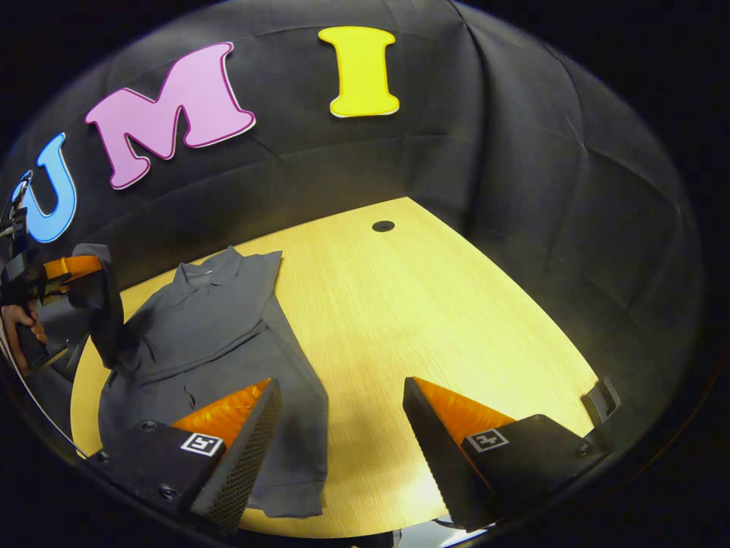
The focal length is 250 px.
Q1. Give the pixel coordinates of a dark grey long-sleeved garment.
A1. 204,335

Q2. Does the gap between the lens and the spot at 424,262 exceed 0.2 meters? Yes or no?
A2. yes

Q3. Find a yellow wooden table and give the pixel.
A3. 425,304

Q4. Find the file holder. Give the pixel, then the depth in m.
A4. no file holder in view

